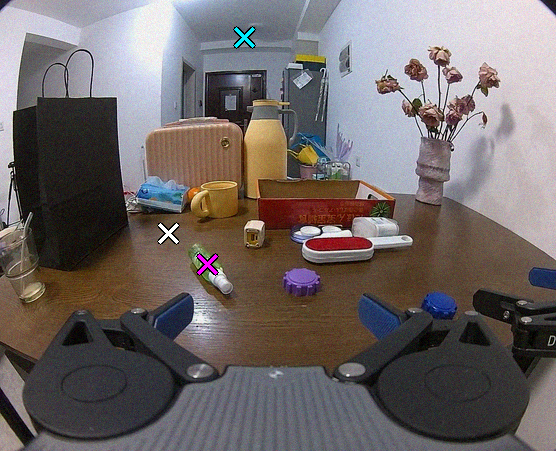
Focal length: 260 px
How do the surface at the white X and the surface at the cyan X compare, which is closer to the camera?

The surface at the white X is nearer the lens.

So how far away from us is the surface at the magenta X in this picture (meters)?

It's roughly 0.38 m from the lens.

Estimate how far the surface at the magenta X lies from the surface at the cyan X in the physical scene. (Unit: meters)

Looks like 4.81 m.

